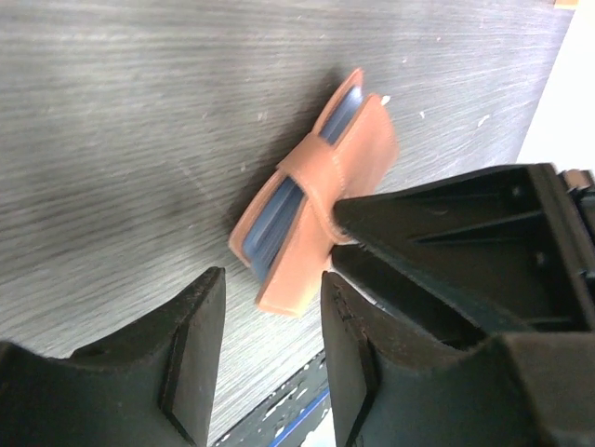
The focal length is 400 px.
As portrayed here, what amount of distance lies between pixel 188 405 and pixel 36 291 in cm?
6.5

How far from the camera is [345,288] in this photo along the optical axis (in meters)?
0.117

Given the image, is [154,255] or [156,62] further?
[154,255]

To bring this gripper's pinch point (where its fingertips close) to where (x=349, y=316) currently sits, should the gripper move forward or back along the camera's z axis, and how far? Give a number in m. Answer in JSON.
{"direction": "back", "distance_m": 0.055}

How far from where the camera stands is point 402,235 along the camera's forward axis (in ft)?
0.549

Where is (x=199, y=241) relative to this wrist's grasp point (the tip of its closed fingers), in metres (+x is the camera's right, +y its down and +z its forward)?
(-0.031, -0.011, 0.016)

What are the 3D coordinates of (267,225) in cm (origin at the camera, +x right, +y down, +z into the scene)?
(-1.3, 0.1, 17.3)

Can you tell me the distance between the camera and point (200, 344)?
0.100m

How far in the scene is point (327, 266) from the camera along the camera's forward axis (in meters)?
0.213

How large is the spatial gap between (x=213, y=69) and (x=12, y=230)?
0.081m

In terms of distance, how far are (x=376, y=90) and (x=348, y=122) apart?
2.32 inches

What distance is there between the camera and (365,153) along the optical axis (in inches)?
7.47

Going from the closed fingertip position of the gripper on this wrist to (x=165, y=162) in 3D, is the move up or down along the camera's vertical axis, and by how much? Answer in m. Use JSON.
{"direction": "up", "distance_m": 0.040}

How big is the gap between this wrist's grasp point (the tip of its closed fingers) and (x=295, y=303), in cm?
4.8

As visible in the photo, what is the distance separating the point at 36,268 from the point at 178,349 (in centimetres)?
6.5

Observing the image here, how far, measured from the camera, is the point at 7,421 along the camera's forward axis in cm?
3.4

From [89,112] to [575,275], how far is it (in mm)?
159

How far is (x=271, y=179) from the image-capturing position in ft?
0.564

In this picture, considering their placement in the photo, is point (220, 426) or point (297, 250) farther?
point (220, 426)

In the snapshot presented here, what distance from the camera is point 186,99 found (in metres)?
0.134

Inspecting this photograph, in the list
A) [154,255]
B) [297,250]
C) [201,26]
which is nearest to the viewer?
[201,26]

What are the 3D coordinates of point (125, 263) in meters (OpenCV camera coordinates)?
(-0.061, 0.014, 0.139)

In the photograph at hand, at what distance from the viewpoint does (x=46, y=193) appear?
0.358 feet

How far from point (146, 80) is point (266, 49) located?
0.053 meters

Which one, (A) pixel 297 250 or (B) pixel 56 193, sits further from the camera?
(A) pixel 297 250

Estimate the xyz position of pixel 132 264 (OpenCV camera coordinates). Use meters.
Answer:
(-0.060, 0.015, 0.142)

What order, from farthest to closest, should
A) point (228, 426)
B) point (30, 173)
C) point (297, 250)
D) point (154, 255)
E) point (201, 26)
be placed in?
point (228, 426) → point (297, 250) → point (154, 255) → point (201, 26) → point (30, 173)
